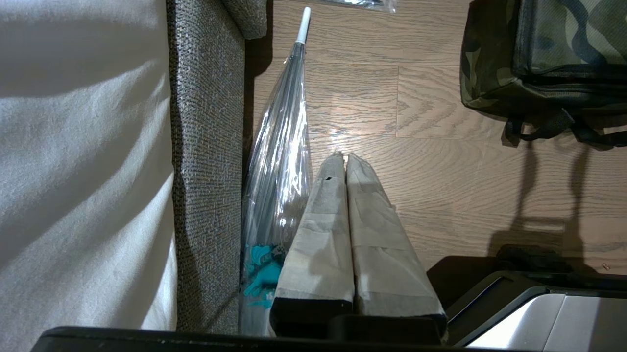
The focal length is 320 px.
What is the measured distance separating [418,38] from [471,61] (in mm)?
110

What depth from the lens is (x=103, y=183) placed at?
0.581ft

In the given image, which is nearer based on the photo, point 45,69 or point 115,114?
point 45,69

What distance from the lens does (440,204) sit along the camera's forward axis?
1.919ft

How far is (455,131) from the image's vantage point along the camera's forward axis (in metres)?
0.583

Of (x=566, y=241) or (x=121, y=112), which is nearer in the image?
(x=121, y=112)

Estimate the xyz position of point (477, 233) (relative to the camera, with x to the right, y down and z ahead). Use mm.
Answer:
(304, 99, 584)

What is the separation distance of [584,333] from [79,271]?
0.448 meters

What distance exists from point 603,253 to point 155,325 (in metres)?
0.742

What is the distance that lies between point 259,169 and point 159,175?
299mm

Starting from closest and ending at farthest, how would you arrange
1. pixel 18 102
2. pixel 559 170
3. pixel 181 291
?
pixel 18 102 < pixel 181 291 < pixel 559 170

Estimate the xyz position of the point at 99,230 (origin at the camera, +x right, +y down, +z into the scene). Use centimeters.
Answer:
(-12.1, 2.8, 17.8)

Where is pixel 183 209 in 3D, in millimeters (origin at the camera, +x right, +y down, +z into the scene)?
(-117, 26, 285)

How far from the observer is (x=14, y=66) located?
0.415 feet

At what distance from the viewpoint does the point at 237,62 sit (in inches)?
17.02

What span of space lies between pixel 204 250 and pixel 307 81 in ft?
1.258

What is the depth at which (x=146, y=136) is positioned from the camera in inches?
8.74

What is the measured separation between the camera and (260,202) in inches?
20.70

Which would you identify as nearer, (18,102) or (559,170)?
(18,102)

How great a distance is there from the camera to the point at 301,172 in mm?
558

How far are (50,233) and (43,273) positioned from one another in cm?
1.8

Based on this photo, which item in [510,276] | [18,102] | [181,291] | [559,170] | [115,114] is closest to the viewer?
[18,102]

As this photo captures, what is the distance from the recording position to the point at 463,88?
0.567 metres
